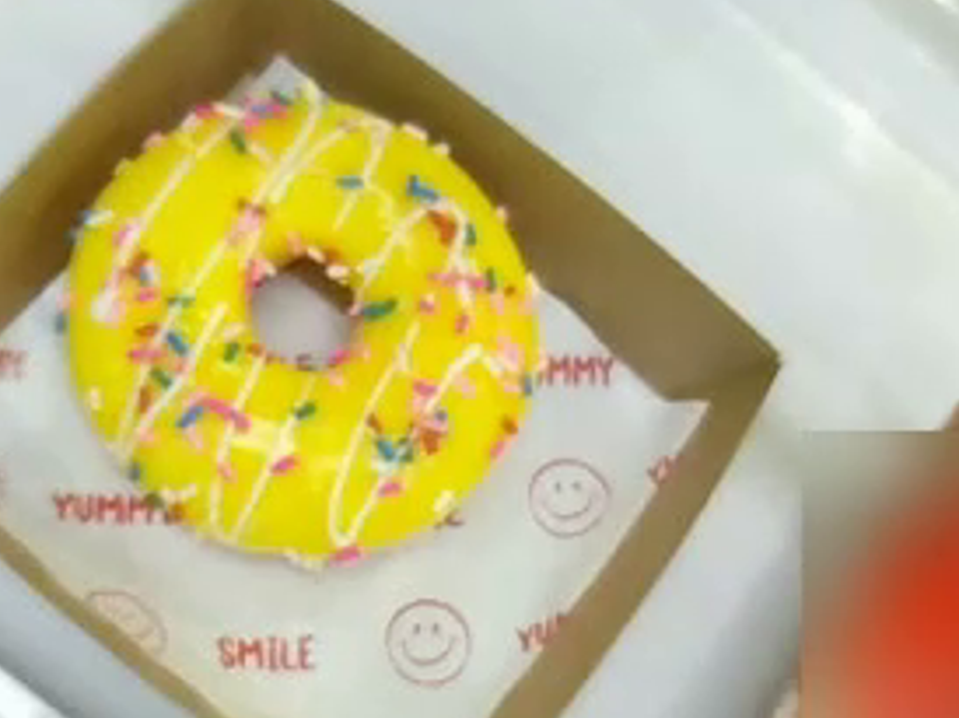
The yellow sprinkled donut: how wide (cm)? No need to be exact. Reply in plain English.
That'd be about 9 centimetres.

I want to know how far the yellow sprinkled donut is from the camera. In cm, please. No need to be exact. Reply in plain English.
About 23 centimetres.

